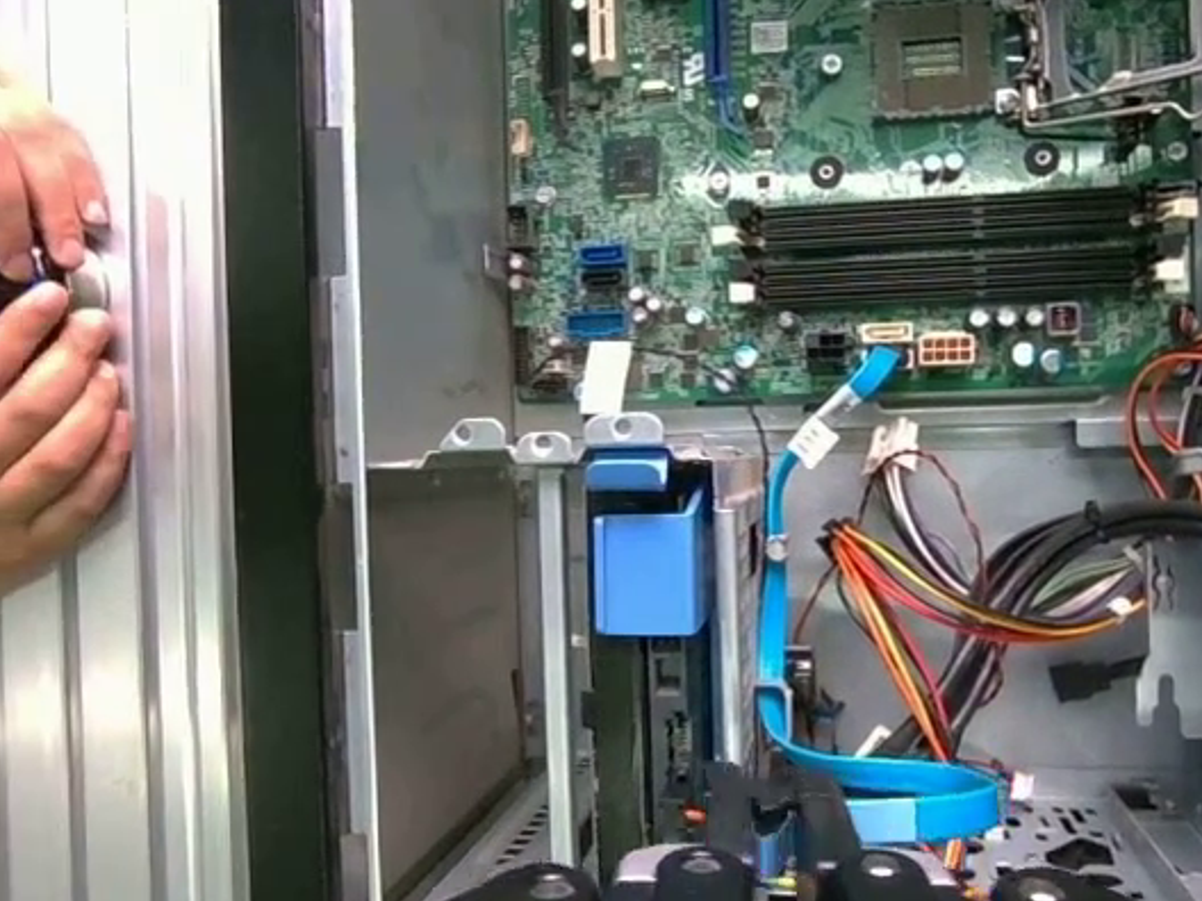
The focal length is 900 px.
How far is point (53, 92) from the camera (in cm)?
39.2
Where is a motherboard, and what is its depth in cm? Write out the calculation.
Position in the image: (793, 153)
Opposite edges: (508, 154), (1194, 154)
Apparent size = 1194 − 508 = 686 px
True size ≈ 24.6 cm
Depth = focal length × true size / apparent size = 900 × 24.6 / 686 = 32.3 cm
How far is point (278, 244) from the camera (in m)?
0.191
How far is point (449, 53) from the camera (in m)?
0.305
